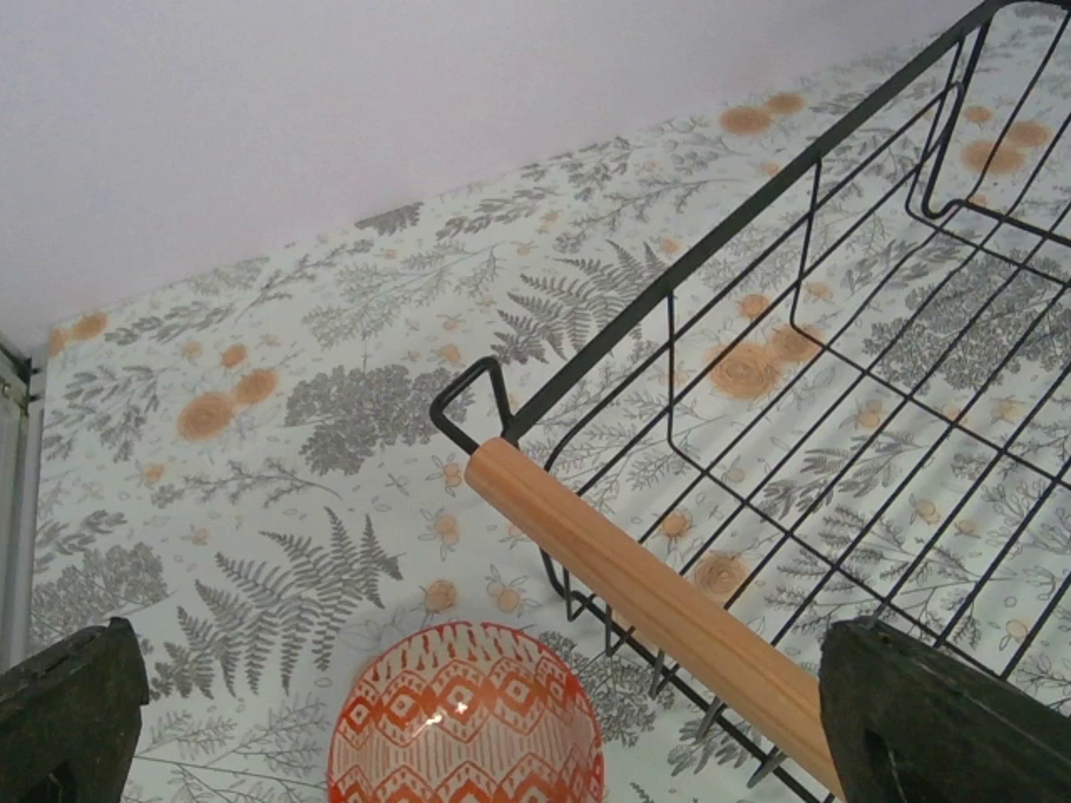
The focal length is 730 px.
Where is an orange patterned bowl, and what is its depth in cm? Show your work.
Pixel: (467, 723)
Edges: (342, 712), (593, 712)
Apparent size = 593 - 342 = 251 px
Physical size ~ 11.1 cm
Distance = focal length * physical size / apparent size = 730 * 11.1 / 251 = 32.3 cm
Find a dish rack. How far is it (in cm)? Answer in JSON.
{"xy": [604, 564], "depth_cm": 19.5}
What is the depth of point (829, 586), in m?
0.375
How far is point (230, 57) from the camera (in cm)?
47.8
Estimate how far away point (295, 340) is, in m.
0.538
